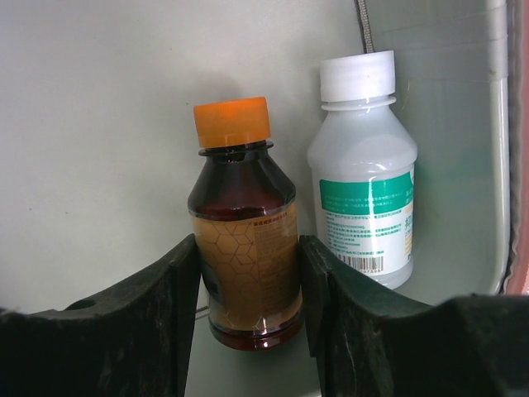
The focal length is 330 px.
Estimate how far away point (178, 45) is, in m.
0.136
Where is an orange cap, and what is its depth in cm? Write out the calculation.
Position in the image: (240, 121)
Endpoints: (196, 128), (268, 118)
Size in pixels = √((268 − 196)² + (128 − 118)²) = 73 px
Physical size ≈ 2.6 cm
Depth = focal length × physical size ÷ size in pixels = 330 × 2.6 ÷ 73 = 11.8 cm
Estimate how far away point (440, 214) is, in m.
0.132
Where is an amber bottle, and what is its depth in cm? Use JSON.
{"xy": [241, 204], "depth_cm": 11.6}
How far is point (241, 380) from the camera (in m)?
0.142
